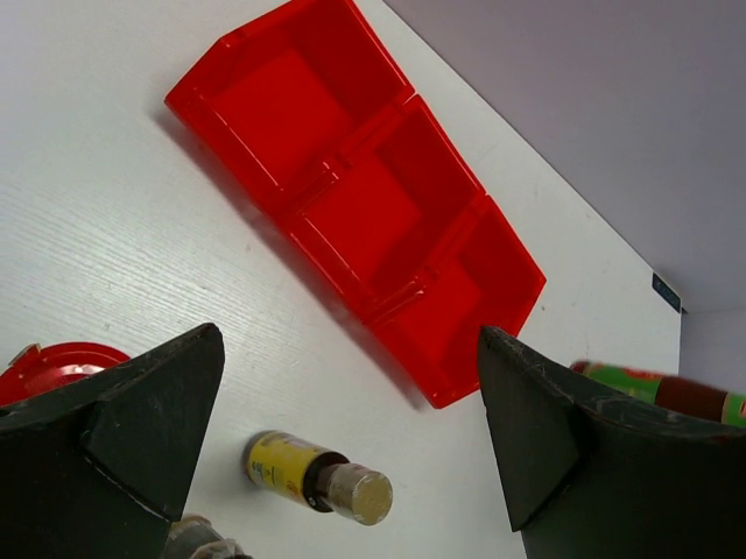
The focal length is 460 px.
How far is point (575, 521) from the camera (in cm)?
7.9
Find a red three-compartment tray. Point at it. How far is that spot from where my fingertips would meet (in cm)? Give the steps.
Where the fingertips would meet: pixel (347, 335), depth ≈ 14.9 cm
Red three-compartment tray: pixel (298, 98), depth ≈ 44.3 cm
Forward = object depth - fingertip depth = 44.3 - 14.9 = 29.4 cm
Right of the fingertips ≈ -5.8 cm
Down from the fingertips ≈ -19.7 cm
Total distance = √(forward² + right² + down²) = √(29.4² + (-5.8)² + (-19.7)²) = 35.9 cm
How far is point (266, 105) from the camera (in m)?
0.42
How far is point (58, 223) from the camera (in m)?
0.32
